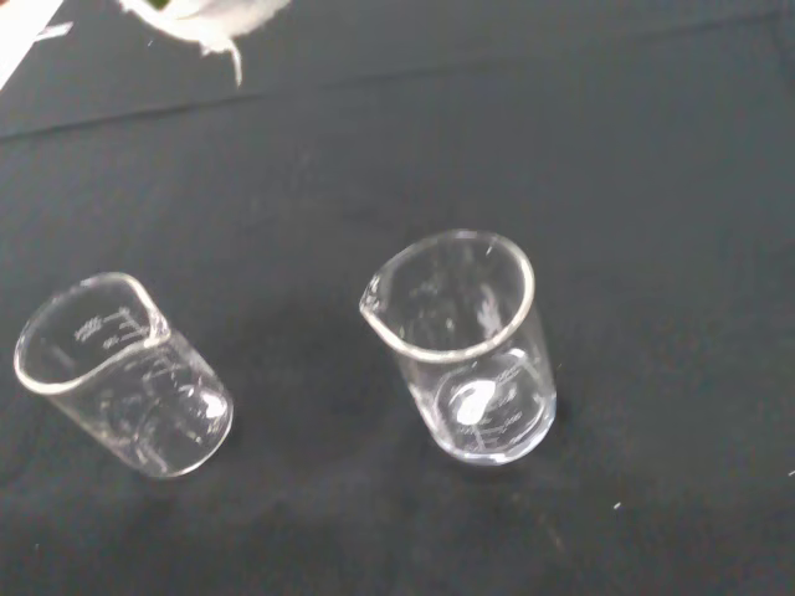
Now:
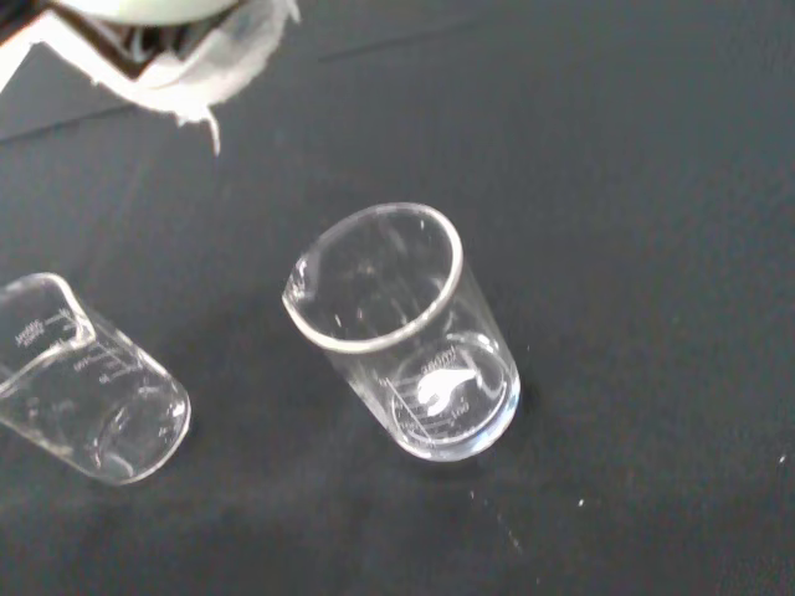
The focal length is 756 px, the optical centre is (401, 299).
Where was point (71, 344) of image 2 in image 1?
[146, 341]
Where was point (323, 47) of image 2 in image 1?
[346, 70]
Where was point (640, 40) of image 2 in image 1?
[653, 89]
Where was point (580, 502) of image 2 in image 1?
[615, 505]
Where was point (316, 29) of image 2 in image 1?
[338, 51]
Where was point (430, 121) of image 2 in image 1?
[456, 149]
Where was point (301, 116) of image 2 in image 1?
[327, 134]
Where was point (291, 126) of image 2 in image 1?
[318, 143]
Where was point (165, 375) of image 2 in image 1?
[212, 375]
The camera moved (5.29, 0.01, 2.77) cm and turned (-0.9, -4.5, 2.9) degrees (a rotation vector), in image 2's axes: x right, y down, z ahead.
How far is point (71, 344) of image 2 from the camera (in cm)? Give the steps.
Same point in image 1: (146, 341)
Lens distortion: small
Corrected for the turn = (146, 341) rotated by (0.9, 4.5, -2.9) degrees = (213, 339)
Disparity in x = 213 - 71 = 142 px
Pixels from centre = 213 - 401 = -188 px
Depth = (focal length × move right - pixels from centre × move ahead) / disparity = (756 × 5.29 - (-188) × 2.77) / 142 = (3999.24 - (-520.76)) / 142 = 4520 / 142 = 31.8 cm
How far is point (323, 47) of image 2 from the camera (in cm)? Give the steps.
Same point in image 1: (346, 70)
Lens distortion: small
Corrected for the turn = (346, 70) rotated by (0.9, 4.5, -2.9) degrees = (394, 59)
Disparity in x = 394 - 323 = 71 px
Pixels from centre = 394 - 401 = -7 px
Depth = (focal length × move right - pixels from centre × move ahead) / disparity = (756 × 5.29 - (-7) × 2.77) / 71 = (3999.24 - (-19.39)) / 71 = 4018.63 / 71 = 56.6 cm
